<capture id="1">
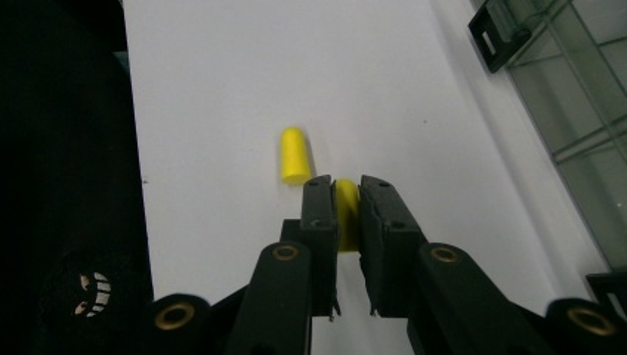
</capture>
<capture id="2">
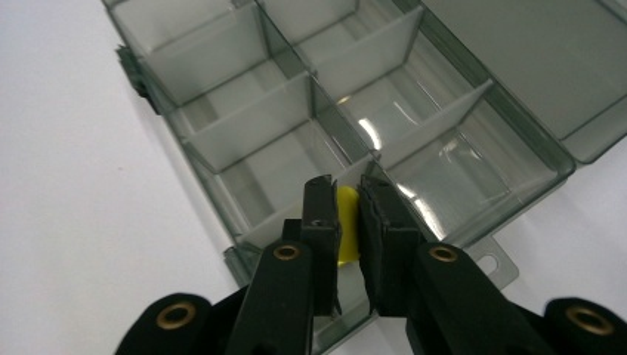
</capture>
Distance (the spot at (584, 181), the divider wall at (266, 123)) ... 16.6 centimetres.
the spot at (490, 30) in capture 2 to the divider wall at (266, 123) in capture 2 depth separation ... 3.3 centimetres.
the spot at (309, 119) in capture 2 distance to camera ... 17.8 centimetres.
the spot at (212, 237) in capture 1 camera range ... 13.7 centimetres.
